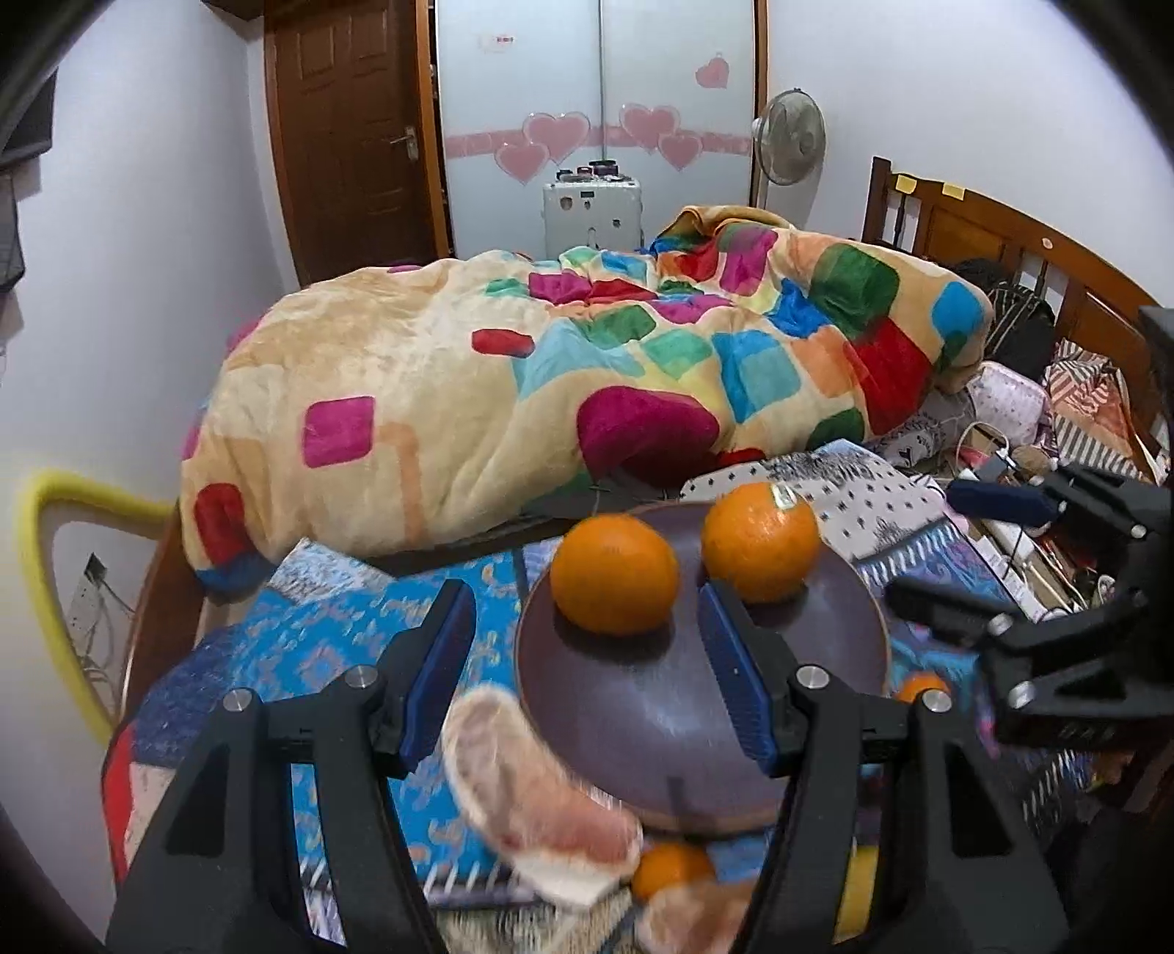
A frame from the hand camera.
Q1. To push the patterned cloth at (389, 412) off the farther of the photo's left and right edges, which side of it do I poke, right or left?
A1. left

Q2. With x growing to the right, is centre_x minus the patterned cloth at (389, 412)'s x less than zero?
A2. no

